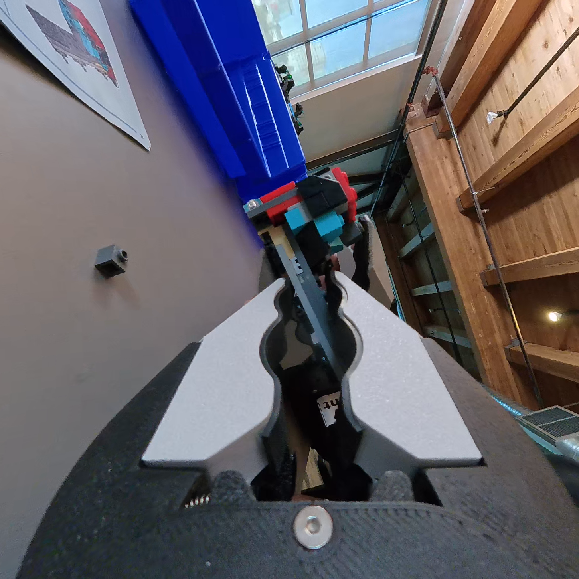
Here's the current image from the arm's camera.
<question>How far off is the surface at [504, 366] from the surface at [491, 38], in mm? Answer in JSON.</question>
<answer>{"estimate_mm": 4175}</answer>
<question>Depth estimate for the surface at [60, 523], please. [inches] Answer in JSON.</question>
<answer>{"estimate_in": 2.2}</answer>
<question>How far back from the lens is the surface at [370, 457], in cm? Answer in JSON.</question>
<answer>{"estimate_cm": 6.6}</answer>
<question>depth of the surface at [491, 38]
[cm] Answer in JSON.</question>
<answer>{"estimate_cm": 326.7}</answer>
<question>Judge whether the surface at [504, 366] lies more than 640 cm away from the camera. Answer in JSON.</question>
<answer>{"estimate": false}</answer>
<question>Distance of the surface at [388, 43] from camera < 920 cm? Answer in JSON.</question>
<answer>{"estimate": true}</answer>
